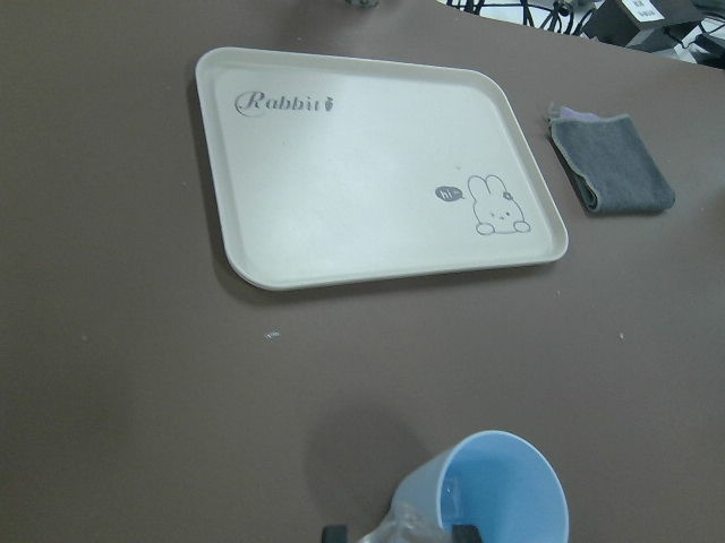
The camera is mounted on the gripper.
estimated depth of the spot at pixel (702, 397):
46.5 centimetres
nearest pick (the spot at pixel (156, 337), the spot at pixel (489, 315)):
the spot at pixel (156, 337)
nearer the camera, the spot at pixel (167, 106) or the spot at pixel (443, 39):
the spot at pixel (167, 106)
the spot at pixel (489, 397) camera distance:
38.7 centimetres
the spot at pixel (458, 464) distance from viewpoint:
32.0 centimetres
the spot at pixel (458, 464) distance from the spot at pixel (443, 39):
44.0 centimetres
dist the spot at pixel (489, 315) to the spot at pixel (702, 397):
21.9 centimetres
